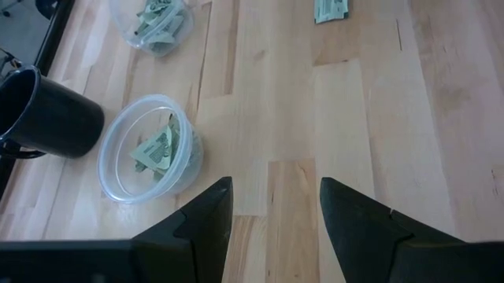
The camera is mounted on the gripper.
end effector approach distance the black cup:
189 mm
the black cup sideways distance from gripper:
Left by 247 mm
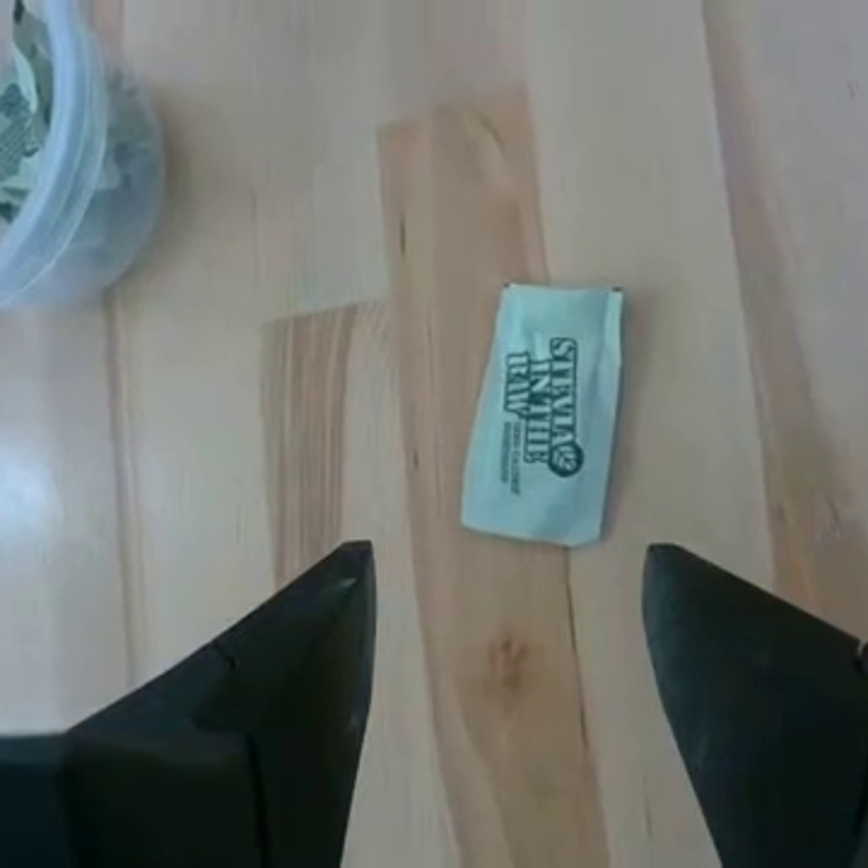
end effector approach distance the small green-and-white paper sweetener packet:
83 mm
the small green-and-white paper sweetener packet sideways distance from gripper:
Right by 15 mm
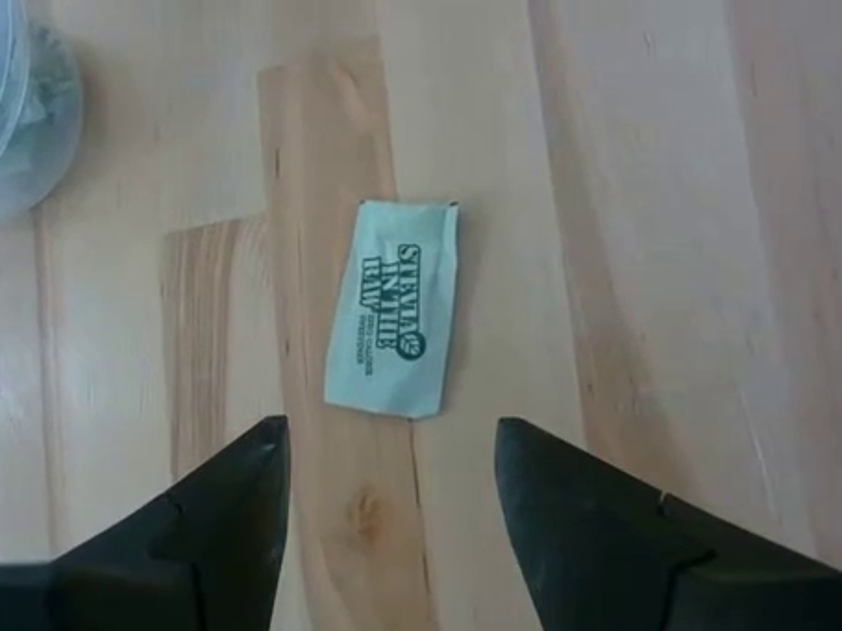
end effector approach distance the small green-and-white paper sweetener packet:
70 mm
